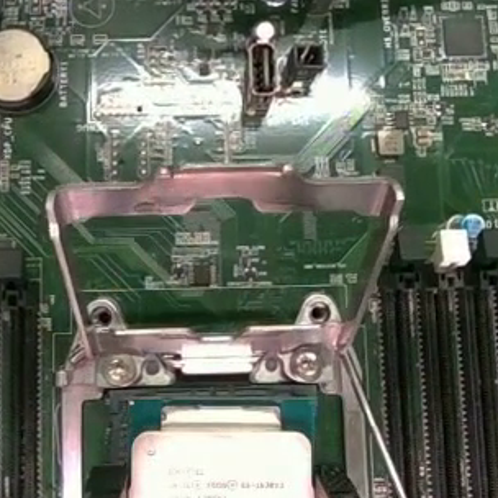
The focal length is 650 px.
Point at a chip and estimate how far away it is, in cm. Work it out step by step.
Pixel: (461, 31)
Endpoints: (443, 36), (485, 36)
Apparent size = 485 - 443 = 42 px
Actual size ~ 1.2 cm
Depth = focal length * actual size / apparent size = 650 * 1.2 / 42 = 18.6 cm
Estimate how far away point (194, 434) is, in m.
0.152
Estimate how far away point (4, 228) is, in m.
0.170
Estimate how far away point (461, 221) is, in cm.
16.6
